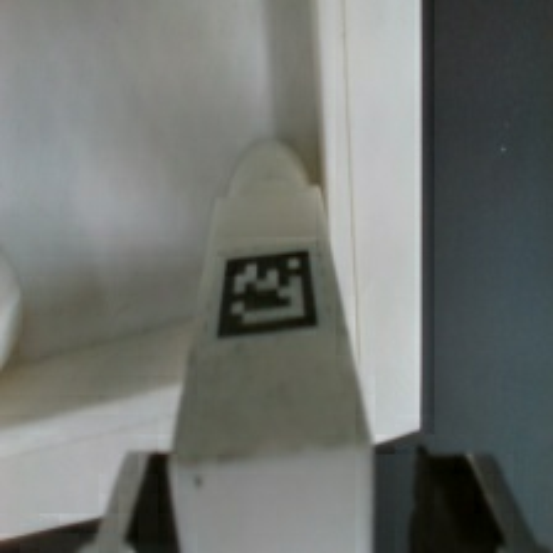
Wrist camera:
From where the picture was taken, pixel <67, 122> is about 141 millimetres away.
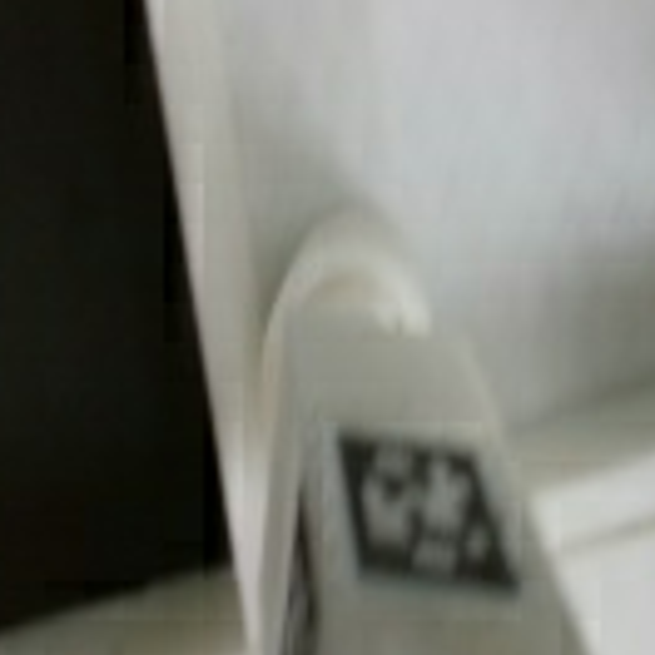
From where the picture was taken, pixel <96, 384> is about 179 millimetres away.
